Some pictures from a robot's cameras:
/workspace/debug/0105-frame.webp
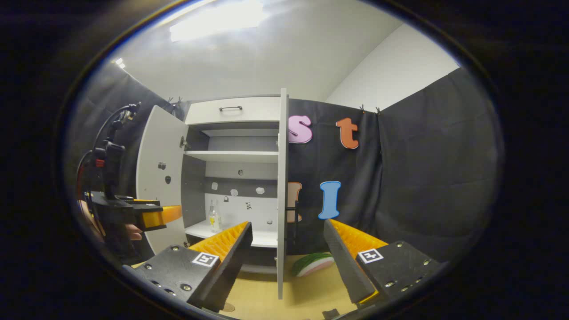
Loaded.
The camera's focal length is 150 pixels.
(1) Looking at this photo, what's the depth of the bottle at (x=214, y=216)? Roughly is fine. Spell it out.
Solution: Sixty-one centimetres.
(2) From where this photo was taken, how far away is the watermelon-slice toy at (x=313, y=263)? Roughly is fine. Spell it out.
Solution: Sixty-four centimetres.
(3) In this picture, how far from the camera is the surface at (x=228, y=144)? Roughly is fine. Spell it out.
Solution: Eighty-three centimetres.
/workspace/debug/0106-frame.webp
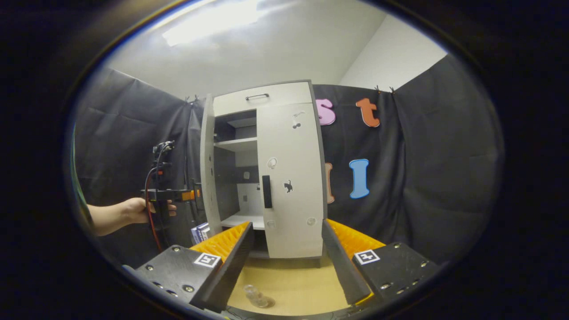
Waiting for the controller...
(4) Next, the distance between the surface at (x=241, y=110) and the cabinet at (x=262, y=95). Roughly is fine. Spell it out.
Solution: Thirteen centimetres.
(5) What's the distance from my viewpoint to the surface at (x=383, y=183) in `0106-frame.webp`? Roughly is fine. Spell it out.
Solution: Eighty-nine centimetres.
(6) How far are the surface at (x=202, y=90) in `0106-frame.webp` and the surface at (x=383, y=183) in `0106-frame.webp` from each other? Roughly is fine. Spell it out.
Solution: Three hundred eighteen centimetres.
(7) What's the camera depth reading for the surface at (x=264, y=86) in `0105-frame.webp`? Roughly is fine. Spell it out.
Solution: Two hundred twenty-two centimetres.
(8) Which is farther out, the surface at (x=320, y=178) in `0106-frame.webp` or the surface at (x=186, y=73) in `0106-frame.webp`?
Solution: The surface at (x=186, y=73) in `0106-frame.webp`.
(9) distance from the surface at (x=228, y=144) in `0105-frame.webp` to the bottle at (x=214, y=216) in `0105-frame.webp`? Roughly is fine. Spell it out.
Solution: Forty-nine centimetres.
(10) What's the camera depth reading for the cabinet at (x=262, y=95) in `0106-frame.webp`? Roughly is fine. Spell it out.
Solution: Sixty-one centimetres.
